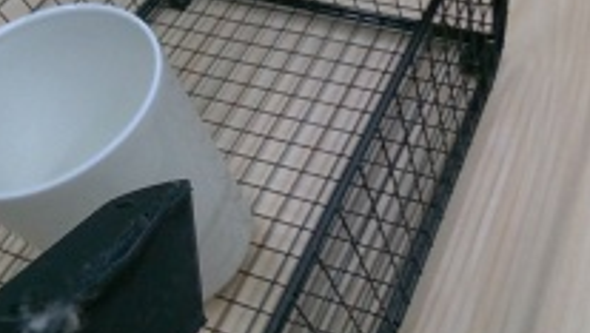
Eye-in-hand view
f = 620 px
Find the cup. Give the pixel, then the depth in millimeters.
(72, 129), 245 mm
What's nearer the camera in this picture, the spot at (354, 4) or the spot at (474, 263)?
the spot at (474, 263)
